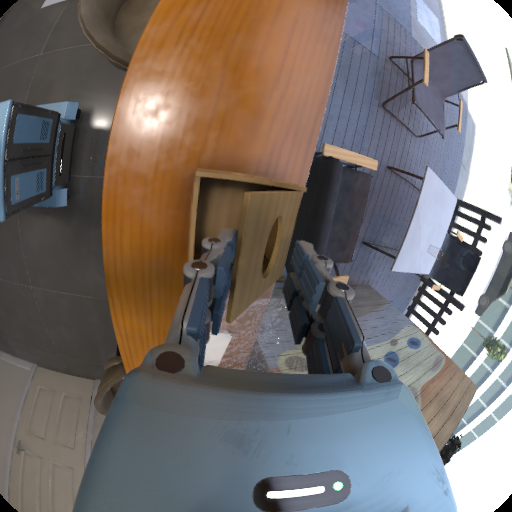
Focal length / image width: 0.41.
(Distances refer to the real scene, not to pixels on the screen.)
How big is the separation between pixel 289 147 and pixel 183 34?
226 mm

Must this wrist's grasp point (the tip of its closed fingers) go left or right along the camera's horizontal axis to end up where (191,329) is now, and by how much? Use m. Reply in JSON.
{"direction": "left", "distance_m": 0.025}

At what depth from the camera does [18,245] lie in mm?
772

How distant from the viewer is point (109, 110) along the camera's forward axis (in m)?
0.72

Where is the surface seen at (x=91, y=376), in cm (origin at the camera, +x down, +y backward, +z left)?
(121.5, -141.6, 165.8)

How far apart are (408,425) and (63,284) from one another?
1.69 metres

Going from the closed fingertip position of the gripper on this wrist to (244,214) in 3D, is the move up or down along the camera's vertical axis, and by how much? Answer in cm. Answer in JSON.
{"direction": "up", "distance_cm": 4.1}

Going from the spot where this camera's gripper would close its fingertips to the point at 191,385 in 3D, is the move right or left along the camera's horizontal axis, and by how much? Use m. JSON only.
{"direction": "left", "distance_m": 0.019}

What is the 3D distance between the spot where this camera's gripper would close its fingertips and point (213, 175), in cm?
11.0

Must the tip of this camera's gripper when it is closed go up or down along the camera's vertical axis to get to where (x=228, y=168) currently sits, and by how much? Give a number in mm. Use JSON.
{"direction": "up", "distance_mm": 128}

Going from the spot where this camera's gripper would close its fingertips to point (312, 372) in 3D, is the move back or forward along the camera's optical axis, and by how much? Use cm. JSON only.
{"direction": "back", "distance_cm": 5.4}

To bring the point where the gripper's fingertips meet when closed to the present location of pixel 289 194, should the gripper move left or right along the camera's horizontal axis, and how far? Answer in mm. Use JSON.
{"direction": "right", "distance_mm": 27}

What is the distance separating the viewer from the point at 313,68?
21.6cm

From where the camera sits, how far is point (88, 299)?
1120mm

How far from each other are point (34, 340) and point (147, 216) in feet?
7.39

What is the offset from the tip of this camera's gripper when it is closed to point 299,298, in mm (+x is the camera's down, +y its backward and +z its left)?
(15, 11, -24)

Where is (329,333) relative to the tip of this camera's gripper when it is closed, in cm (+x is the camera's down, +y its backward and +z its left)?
(2.2, 6.0, -2.9)

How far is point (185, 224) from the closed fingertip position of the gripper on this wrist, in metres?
0.17

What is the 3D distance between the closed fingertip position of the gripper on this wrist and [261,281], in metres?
0.06

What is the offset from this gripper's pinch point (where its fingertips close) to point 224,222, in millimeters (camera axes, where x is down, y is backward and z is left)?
(-60, -137, 48)
